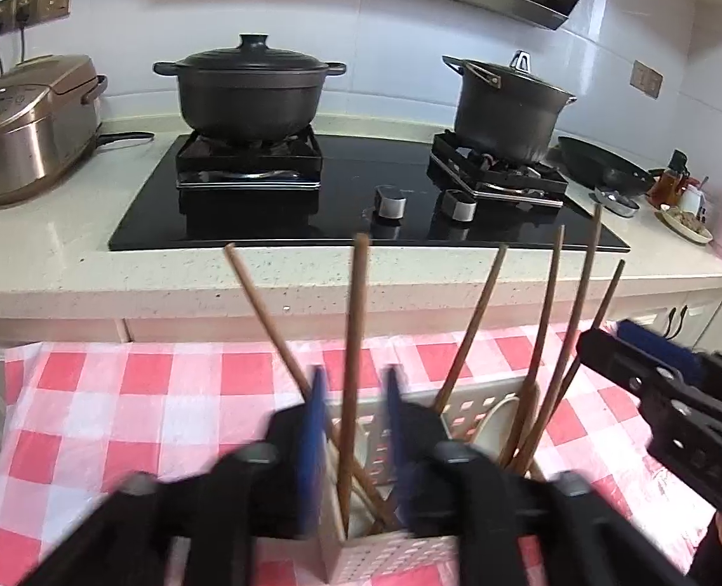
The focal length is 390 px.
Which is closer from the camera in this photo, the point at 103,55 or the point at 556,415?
the point at 556,415

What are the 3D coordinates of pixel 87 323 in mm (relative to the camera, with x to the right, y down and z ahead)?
(-306, 37, 362)

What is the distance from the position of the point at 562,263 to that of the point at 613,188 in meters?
0.523

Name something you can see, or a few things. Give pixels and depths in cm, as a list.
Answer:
- white utensil caddy [389,557]: 19.3 cm

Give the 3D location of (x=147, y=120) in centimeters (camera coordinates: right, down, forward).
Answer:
(-48.2, -38.7, 72.9)

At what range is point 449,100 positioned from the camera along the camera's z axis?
881 mm

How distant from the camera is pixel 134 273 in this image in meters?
0.354

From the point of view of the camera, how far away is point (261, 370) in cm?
40.6

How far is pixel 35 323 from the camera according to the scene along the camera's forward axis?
1.106ft

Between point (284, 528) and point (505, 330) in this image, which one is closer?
point (284, 528)

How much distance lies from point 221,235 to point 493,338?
363 millimetres

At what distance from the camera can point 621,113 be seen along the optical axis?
977 mm

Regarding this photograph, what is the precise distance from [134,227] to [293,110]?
0.270 meters

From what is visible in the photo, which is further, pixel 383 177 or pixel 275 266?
pixel 383 177

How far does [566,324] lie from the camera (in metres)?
0.541

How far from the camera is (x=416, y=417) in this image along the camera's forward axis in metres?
0.098

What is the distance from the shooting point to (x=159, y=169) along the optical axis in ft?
1.822

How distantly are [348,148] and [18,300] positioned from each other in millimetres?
628
